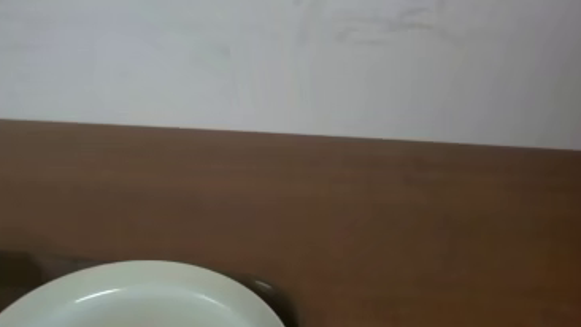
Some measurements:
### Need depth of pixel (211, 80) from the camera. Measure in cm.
60.8

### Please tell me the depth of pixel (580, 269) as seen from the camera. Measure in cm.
43.2

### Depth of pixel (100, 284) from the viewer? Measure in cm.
33.8

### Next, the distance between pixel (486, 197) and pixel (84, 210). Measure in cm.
38.6

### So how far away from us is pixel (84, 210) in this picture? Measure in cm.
45.3

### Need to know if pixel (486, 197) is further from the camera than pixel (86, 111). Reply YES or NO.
NO

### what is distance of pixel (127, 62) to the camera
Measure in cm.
59.6

